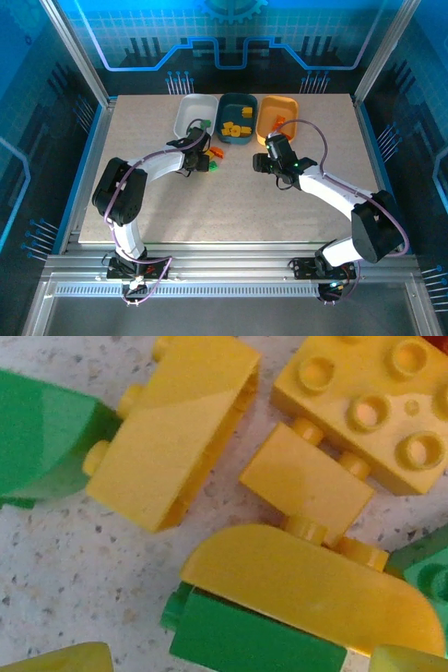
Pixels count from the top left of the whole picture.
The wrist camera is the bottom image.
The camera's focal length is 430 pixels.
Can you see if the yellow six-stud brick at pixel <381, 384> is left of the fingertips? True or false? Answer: False
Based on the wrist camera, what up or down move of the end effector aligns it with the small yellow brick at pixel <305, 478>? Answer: 0.03 metres up
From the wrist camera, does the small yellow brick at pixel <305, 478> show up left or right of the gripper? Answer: Right
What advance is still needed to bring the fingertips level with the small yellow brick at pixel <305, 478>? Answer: Approximately 0.03 metres
